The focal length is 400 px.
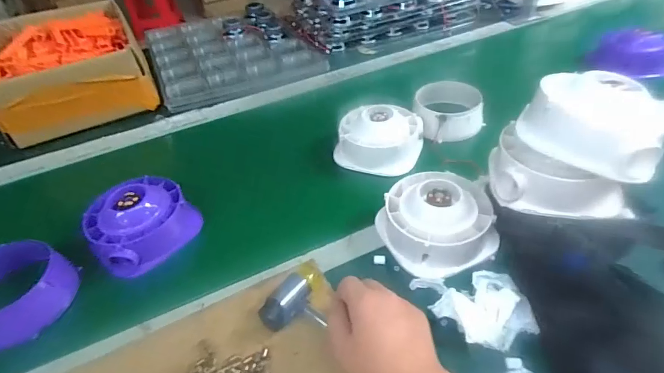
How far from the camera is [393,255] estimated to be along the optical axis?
0.495 meters

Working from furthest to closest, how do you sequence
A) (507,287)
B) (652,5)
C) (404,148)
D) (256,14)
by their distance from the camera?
(652,5), (256,14), (404,148), (507,287)

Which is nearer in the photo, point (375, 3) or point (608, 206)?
point (608, 206)

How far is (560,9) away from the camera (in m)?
1.093

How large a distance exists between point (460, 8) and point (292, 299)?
3.029 ft

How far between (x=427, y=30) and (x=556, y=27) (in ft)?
1.267

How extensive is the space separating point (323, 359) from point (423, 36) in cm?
92.1

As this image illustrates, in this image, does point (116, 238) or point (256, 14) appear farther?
point (256, 14)

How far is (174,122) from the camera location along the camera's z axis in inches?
31.26

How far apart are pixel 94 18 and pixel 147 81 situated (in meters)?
0.216

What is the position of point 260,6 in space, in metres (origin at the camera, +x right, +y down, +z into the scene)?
(-0.206, -0.516, 1.140)

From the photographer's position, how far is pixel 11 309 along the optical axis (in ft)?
1.534

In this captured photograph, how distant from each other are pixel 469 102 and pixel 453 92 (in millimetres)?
33

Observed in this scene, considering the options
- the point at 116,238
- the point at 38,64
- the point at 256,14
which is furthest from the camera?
the point at 256,14

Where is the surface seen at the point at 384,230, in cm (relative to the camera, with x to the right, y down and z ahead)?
(7.0, 5.9, 53.4)

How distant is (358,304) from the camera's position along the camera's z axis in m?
0.377

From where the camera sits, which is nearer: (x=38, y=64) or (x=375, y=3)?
(x=38, y=64)

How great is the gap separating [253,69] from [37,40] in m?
0.430

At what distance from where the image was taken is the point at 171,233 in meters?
0.555

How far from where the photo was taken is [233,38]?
103.1 cm

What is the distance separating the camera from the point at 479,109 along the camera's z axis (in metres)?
0.680

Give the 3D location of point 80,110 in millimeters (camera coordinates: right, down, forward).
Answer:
(-533, -160, 845)

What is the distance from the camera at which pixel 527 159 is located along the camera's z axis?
449 mm
